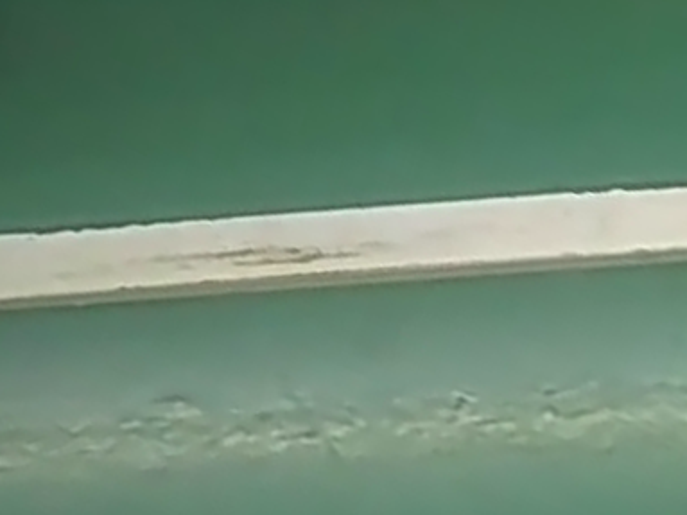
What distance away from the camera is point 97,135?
812mm

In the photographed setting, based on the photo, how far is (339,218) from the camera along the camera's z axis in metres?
0.601

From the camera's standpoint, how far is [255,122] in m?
0.850

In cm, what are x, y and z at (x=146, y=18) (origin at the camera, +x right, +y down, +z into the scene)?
(-11.7, -14.1, 77.6)

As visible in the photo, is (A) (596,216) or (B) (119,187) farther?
(B) (119,187)

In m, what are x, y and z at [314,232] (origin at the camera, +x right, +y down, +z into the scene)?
(-0.013, -0.011, 0.596)

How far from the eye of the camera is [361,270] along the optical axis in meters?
0.594

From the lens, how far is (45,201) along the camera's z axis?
2.703ft

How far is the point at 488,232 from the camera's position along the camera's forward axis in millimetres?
602

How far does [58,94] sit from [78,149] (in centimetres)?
4.4

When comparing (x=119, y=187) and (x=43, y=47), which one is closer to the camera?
(x=43, y=47)

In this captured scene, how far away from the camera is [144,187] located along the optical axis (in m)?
0.847

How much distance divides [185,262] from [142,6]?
0.248 meters

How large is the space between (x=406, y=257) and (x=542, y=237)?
6.0 centimetres

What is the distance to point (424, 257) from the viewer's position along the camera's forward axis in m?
0.599

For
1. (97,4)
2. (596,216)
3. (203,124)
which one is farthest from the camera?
(203,124)

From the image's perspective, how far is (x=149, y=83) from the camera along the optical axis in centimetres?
80.8

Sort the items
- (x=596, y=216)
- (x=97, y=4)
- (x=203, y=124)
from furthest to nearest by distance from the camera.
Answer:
(x=203, y=124) > (x=97, y=4) > (x=596, y=216)

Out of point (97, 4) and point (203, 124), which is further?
point (203, 124)

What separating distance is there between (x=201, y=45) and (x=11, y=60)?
121mm

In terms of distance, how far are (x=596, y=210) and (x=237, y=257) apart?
0.528 ft

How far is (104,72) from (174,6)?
5.9cm

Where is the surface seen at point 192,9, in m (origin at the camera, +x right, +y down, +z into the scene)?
(-0.090, -0.149, 0.788)
